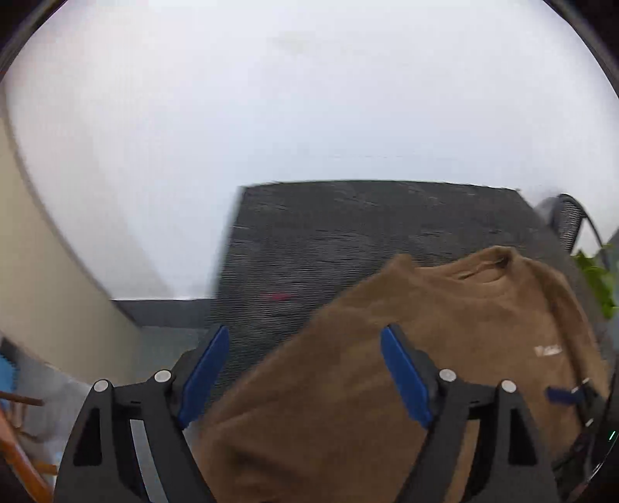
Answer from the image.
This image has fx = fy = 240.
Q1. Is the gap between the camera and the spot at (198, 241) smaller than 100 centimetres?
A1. yep

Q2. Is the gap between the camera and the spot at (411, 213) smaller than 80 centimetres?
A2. yep

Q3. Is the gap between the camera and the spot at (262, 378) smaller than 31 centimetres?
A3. yep

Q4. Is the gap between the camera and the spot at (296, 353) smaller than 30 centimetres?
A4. yep

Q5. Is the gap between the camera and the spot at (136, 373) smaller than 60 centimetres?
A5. nope

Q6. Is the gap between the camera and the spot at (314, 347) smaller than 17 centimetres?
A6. nope

